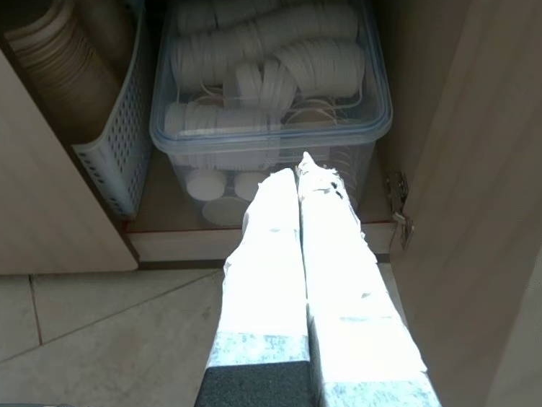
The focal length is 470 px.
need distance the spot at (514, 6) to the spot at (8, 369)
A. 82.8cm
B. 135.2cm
A
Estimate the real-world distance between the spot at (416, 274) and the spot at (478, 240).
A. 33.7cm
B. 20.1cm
B
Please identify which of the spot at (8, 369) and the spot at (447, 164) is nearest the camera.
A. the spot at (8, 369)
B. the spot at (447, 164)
B
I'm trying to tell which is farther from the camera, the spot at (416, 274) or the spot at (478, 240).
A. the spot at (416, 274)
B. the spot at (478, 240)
A
